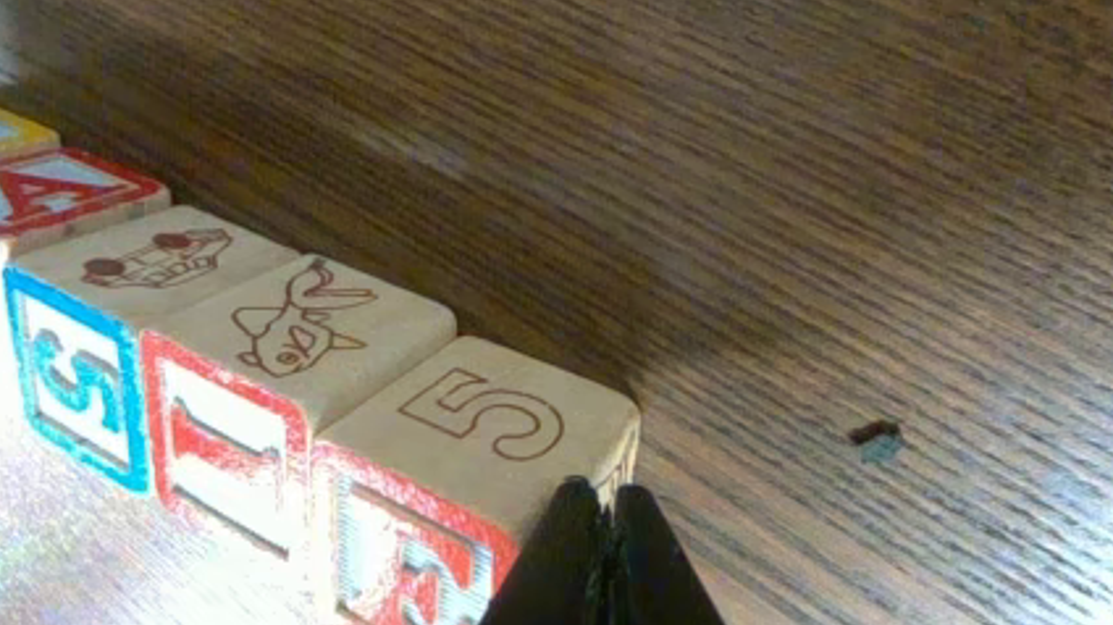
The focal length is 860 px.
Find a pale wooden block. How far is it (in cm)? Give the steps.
Location: (271, 358)
Opposite edges: (173, 507), (348, 267)
Span in the image = √((348 − 173)² + (507 − 267)²) = 297 px
Physical span ≈ 4.0 cm
Depth = focal length × physical span ÷ span in the image = 860 × 4.0 ÷ 297 = 11.6 cm
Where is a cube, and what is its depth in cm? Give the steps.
Location: (114, 279)
Opposite edges: (42, 434), (185, 208)
Span in the image = √((185 − 42)² + (434 − 208)²) = 267 px
Physical span ≈ 4.0 cm
Depth = focal length × physical span ÷ span in the image = 860 × 4.0 ÷ 267 = 12.9 cm
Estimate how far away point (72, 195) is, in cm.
13.7
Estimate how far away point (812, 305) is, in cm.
9.9
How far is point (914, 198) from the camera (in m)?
0.090
